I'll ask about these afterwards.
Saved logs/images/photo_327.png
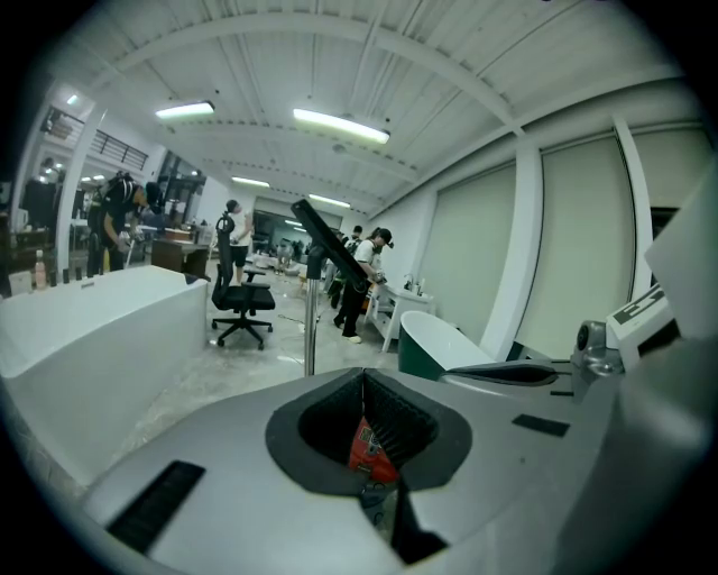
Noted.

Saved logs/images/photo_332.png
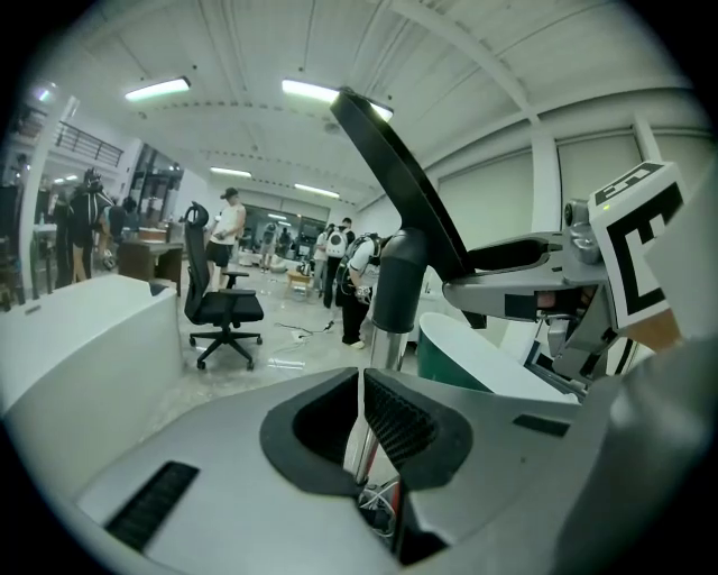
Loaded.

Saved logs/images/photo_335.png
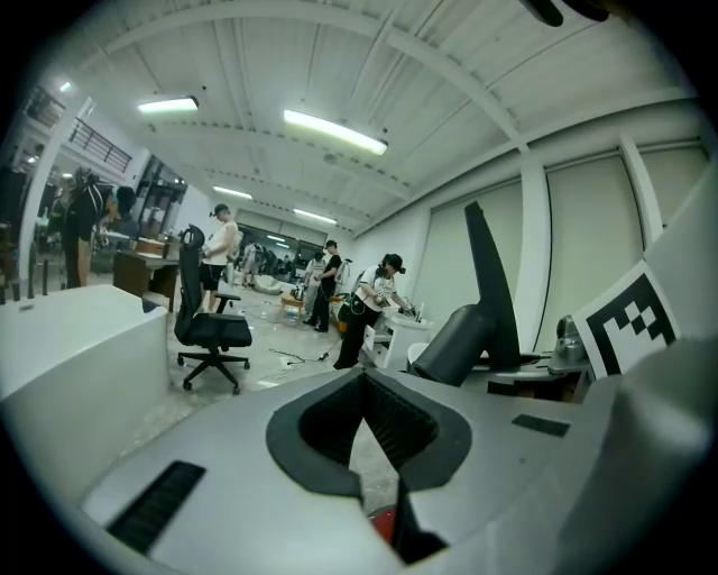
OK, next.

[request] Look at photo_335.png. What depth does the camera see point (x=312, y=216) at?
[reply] 4.48 m
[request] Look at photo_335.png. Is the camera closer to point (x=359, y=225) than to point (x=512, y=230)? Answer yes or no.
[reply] no
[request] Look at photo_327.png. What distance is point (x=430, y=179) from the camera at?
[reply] 2.73 m
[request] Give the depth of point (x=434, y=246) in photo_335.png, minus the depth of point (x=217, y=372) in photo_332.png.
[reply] 1.50 m
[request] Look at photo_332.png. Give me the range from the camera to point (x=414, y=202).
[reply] 0.12 m
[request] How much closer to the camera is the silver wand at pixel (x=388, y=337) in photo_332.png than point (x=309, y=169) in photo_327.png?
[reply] 3.47 m
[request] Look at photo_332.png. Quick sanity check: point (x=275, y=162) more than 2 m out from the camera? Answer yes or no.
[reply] yes
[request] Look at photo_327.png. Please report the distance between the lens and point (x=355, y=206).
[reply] 5.02 m
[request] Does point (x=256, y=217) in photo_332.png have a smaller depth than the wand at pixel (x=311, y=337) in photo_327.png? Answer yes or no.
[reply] no
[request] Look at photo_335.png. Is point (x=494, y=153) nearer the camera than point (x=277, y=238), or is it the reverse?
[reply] point (x=494, y=153)
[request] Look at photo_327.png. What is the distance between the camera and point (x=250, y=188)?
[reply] 4.26 m
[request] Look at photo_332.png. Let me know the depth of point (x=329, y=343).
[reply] 1.82 m
